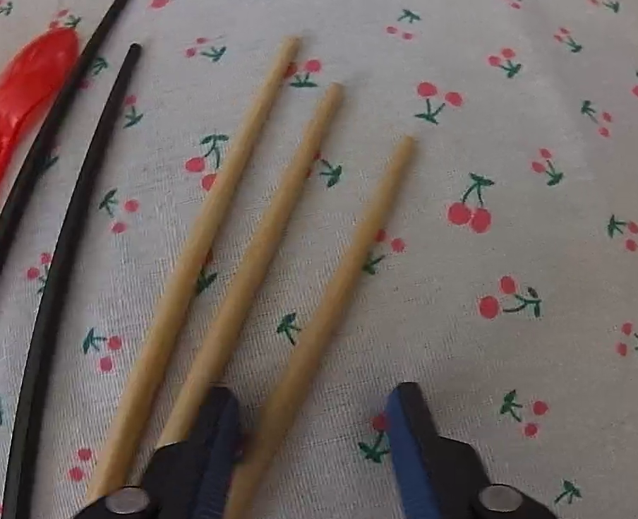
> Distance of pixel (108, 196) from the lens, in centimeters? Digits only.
14.5
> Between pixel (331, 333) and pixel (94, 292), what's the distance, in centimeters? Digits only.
6.5
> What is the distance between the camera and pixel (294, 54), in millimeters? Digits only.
157
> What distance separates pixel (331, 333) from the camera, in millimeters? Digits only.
132
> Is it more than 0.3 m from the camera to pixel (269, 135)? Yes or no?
no
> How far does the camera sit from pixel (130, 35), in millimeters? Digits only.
162
